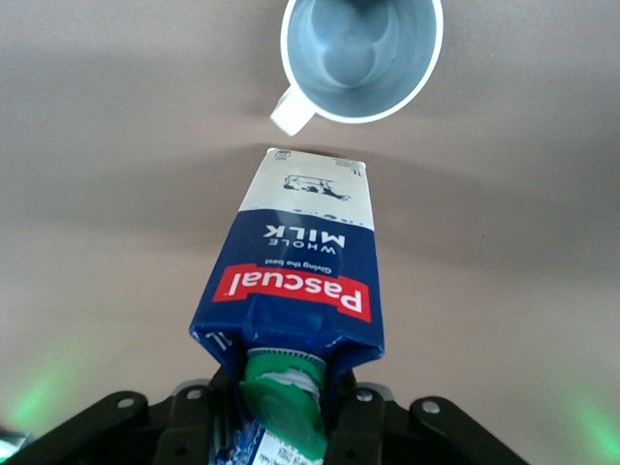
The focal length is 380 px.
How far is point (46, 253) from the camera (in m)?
0.377
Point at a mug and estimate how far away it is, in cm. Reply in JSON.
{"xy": [360, 56], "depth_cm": 27.6}
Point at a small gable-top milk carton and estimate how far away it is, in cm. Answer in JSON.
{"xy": [295, 276], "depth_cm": 13.7}
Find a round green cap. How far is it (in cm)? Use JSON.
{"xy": [283, 407], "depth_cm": 11.5}
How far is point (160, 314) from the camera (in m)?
0.414
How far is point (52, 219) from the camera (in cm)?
35.7
